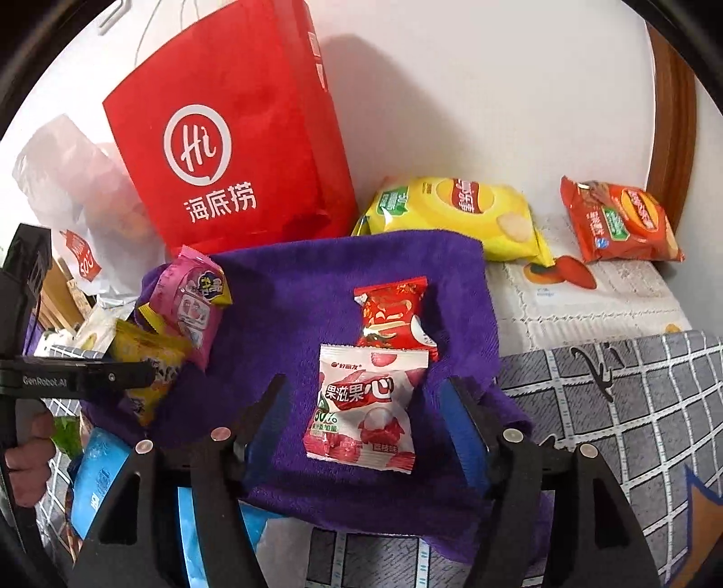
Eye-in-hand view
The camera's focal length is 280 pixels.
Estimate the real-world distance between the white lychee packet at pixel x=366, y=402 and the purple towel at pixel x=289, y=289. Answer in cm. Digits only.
14.4
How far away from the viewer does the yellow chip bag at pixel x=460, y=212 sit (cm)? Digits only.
23.7
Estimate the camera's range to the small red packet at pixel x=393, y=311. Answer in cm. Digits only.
17.4
